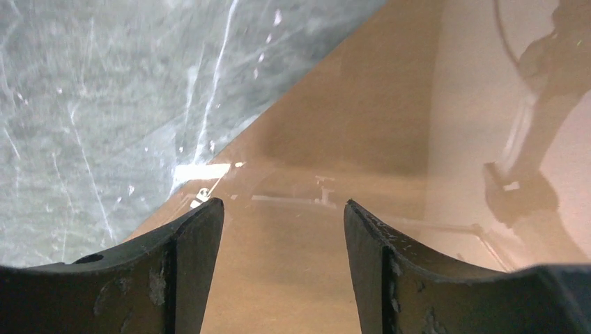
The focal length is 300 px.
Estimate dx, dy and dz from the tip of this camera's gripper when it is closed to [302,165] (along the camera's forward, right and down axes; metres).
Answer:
(0.037, 0.011, -0.019)

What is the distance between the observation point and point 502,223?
0.192m

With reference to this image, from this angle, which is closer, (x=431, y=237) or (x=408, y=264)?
(x=408, y=264)

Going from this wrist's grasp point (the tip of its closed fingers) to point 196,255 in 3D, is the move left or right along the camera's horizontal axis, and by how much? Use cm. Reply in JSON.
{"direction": "left", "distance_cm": 3.0}

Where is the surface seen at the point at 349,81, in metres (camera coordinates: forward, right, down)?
(0.165, 0.030, -0.048)

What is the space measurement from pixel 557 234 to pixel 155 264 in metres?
0.237

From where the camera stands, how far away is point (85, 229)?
217mm

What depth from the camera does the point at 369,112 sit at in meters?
0.171

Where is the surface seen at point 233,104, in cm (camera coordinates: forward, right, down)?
(17.4, -3.5, -3.7)

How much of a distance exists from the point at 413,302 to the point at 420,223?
0.478 feet

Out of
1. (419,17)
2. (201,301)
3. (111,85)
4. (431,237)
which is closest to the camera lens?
(201,301)

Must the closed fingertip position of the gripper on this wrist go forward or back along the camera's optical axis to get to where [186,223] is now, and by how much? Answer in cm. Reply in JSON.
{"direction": "back", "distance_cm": 4.3}

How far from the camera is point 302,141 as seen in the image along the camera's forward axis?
0.591 feet

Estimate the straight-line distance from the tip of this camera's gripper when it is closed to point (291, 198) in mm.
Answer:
46

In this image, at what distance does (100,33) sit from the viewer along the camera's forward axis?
164 mm

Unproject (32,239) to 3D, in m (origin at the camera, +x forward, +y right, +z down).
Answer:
(0.225, -0.198, 0.053)

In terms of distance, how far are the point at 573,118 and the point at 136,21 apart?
245 mm

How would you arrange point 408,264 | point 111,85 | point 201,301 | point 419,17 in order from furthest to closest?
point 111,85
point 419,17
point 201,301
point 408,264

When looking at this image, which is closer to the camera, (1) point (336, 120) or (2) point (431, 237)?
(1) point (336, 120)

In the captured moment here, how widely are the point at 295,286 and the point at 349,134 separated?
121 millimetres

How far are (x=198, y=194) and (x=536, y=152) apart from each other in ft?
0.683

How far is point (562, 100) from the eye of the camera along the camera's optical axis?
0.162m

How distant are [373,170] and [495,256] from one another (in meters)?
0.108

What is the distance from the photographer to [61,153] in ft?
0.640

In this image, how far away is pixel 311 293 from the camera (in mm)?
225

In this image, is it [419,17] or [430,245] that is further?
[430,245]

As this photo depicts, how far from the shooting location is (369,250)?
98mm
